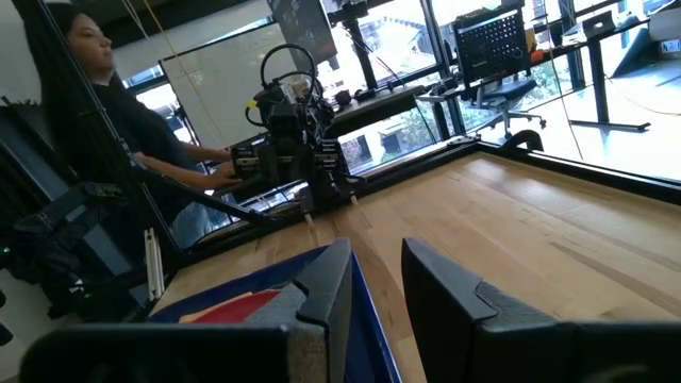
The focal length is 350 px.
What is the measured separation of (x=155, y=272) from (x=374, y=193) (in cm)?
49.4

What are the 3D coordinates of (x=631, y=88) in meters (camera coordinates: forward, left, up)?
(3.428, -2.849, 1.032)

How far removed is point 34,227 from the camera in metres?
0.638

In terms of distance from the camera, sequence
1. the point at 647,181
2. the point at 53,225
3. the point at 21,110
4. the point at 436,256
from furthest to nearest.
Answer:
1. the point at 21,110
2. the point at 53,225
3. the point at 647,181
4. the point at 436,256

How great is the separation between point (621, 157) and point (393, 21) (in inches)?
91.83

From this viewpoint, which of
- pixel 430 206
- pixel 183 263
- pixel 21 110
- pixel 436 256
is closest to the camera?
pixel 436 256

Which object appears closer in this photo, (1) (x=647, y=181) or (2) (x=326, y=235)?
(1) (x=647, y=181)

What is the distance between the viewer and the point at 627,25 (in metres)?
2.545

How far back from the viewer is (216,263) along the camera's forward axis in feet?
2.413

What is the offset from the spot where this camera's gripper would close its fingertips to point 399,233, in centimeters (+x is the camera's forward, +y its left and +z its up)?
(45.3, -7.6, -4.9)

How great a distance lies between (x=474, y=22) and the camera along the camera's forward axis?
7.669ft

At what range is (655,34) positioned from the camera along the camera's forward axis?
352.3 centimetres

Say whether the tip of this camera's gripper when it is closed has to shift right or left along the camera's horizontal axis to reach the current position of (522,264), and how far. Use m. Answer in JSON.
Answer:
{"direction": "right", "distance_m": 0.188}

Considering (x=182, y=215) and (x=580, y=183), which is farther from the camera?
(x=182, y=215)

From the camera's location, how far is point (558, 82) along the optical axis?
3.439 metres

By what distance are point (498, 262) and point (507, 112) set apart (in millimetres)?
3681

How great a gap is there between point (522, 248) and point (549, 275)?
0.201 ft

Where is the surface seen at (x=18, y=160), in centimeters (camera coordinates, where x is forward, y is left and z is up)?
(200.5, 191.7, 18.7)

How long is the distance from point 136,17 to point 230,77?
1.006m

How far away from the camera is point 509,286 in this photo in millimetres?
360

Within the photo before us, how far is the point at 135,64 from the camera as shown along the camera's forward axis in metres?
3.365

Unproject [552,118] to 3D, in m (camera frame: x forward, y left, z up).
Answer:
(3.463, -2.077, 0.739)

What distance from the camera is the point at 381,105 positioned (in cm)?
120.5

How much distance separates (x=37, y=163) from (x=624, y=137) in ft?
13.419

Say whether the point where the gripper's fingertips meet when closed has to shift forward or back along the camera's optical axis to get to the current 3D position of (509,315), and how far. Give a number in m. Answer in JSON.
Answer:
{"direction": "back", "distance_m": 0.048}

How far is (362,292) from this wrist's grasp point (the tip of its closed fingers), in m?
0.326

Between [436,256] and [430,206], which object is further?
[430,206]
